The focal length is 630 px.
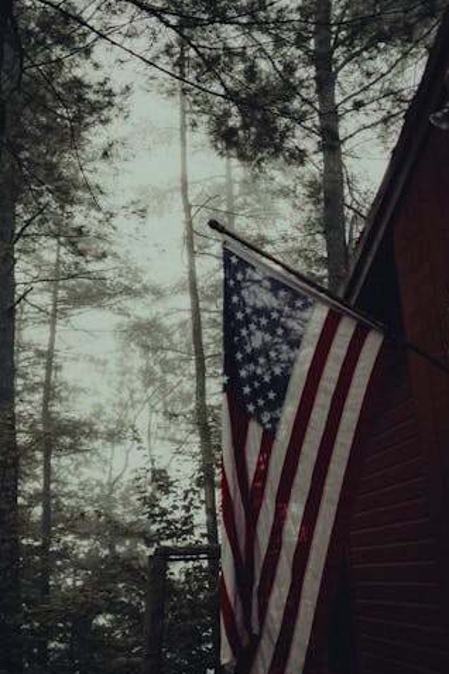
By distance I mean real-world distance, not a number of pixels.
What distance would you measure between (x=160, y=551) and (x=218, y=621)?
1919 millimetres

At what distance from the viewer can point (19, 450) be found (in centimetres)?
960

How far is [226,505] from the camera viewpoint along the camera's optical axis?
10.6 ft

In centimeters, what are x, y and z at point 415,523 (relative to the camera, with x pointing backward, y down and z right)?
(-482, 139, 143)

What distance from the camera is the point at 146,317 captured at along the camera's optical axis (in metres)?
20.6

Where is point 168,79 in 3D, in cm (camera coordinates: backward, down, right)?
(-650, -269, -58)

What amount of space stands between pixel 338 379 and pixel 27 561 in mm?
9080

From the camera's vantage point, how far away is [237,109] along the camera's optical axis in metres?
6.29

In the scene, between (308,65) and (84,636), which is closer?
(308,65)

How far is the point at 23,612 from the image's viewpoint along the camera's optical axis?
829cm

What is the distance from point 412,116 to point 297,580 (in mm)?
2774

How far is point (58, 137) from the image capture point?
7848 millimetres

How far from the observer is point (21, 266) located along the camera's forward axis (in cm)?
1965

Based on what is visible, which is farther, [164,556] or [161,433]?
[161,433]

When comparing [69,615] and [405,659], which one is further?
[69,615]

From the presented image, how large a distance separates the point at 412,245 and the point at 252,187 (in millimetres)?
19479

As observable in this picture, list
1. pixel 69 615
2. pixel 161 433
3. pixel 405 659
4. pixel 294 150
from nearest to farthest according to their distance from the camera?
pixel 405 659, pixel 294 150, pixel 69 615, pixel 161 433

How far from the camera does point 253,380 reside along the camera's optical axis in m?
3.28

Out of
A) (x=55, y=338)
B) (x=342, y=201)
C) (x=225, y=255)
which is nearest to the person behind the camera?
(x=225, y=255)

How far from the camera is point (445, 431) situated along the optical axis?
12.5 ft

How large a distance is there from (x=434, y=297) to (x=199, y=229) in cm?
1622

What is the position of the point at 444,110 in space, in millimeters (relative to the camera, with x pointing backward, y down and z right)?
(-3484, -1250, 1211)

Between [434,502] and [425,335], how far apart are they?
103 centimetres
